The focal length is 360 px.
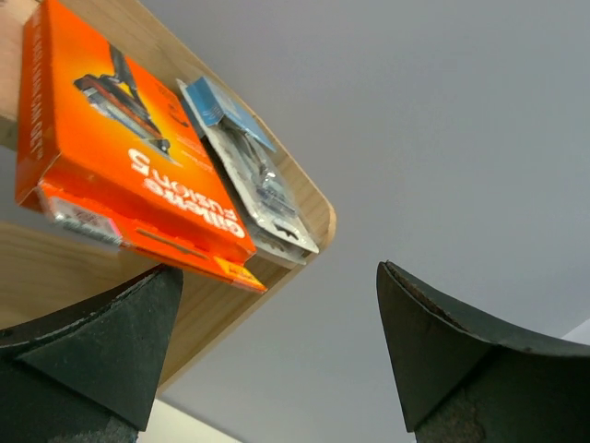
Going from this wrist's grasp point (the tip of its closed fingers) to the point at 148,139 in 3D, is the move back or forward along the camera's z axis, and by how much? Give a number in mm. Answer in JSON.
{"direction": "forward", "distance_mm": 29}

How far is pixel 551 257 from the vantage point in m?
0.651

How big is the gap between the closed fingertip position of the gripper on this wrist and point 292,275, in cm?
20.7

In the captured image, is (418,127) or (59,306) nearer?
(59,306)

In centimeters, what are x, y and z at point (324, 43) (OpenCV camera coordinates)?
(4.0, -22.7, 45.0)

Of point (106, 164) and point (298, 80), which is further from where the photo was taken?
point (298, 80)

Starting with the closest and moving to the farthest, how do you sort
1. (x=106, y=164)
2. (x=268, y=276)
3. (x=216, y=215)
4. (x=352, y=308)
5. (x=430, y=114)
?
(x=106, y=164)
(x=216, y=215)
(x=268, y=276)
(x=430, y=114)
(x=352, y=308)

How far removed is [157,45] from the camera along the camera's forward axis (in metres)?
0.329

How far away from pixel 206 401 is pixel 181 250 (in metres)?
0.625

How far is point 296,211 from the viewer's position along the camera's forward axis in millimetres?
338

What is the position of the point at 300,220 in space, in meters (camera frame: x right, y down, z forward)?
(0.008, -0.005, 0.344)

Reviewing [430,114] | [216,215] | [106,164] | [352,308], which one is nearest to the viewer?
[106,164]

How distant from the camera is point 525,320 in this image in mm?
710

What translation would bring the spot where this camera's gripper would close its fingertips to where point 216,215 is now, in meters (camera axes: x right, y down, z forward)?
(-0.033, -0.022, 0.028)

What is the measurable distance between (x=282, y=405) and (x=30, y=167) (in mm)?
698

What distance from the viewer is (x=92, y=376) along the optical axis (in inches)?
3.23

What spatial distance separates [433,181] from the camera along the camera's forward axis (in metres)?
0.550

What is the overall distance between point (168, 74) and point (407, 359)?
34.2 centimetres

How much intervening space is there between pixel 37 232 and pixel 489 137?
61.0 cm

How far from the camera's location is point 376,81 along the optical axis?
18.69 inches

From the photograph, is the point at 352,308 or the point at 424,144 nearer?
the point at 424,144

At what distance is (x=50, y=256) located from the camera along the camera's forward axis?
0.406 metres

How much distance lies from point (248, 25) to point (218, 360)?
52.5 centimetres

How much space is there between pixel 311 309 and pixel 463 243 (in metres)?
0.281

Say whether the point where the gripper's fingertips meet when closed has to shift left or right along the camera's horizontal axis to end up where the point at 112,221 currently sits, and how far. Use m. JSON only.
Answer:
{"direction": "left", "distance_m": 0.057}

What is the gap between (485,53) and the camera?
46.8 cm

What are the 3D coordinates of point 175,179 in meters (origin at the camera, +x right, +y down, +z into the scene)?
(-0.055, -0.022, 0.171)
